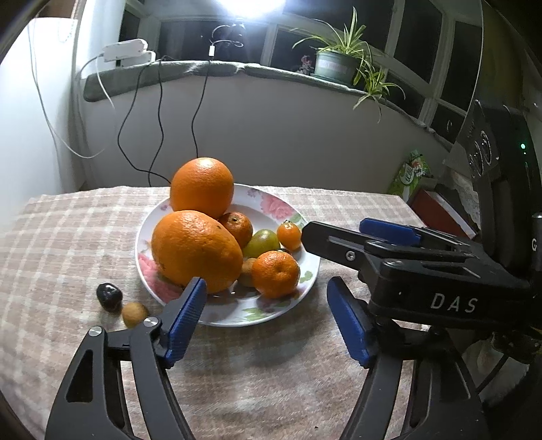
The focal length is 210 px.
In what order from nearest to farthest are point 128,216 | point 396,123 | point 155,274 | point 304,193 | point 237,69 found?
point 155,274 → point 128,216 → point 304,193 → point 237,69 → point 396,123

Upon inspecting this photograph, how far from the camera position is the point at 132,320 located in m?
0.124

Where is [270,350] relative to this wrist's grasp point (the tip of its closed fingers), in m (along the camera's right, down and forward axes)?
(0.003, 0.067, 0.017)

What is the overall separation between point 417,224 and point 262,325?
0.369 m

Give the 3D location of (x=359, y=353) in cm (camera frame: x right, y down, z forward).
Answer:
(3.6, 5.0, 6.5)

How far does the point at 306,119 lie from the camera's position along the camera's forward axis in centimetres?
53.7

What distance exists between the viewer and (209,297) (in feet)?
0.533

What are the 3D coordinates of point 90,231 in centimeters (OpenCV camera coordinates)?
(-22.3, 0.8, 19.3)

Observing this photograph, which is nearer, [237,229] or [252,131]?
[237,229]

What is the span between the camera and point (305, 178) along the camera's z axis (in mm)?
682

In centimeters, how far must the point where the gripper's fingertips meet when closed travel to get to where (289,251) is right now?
8.5

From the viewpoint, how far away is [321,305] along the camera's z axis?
0.618 ft

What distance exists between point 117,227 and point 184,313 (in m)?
0.198

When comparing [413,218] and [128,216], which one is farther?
[413,218]

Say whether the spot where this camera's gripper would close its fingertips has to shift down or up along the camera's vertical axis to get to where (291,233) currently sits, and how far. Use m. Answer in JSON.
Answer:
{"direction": "up", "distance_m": 0.027}

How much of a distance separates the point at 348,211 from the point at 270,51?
45.23 inches

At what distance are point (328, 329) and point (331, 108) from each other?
581 mm

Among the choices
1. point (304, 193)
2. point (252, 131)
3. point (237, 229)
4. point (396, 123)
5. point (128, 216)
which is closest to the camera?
point (237, 229)

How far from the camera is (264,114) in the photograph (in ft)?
1.640

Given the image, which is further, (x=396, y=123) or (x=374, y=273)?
(x=396, y=123)

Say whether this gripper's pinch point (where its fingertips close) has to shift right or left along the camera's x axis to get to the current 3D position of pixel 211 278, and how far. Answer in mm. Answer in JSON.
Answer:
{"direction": "left", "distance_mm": 38}

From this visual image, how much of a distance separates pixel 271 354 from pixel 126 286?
0.479ft

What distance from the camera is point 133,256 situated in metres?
0.188

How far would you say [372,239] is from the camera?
3.63 inches

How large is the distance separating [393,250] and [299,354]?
0.126m

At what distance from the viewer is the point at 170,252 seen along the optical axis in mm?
126

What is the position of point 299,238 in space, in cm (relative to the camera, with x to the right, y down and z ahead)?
(3.2, 1.3, 20.4)
